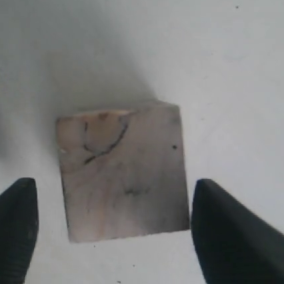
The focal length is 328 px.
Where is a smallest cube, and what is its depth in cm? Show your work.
Pixel: (123, 177)
Edge pixels: (116, 109), (132, 236)
Size in the image = √((132 - 116)² + (236 - 109)²) = 128 px
Actual size ≈ 4.0 cm
Distance from the camera = focal length × actual size / size in the image = 328 × 4.0 / 128 = 10.2 cm
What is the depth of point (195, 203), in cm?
11.5
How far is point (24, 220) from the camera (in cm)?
10.2
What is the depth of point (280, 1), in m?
0.13
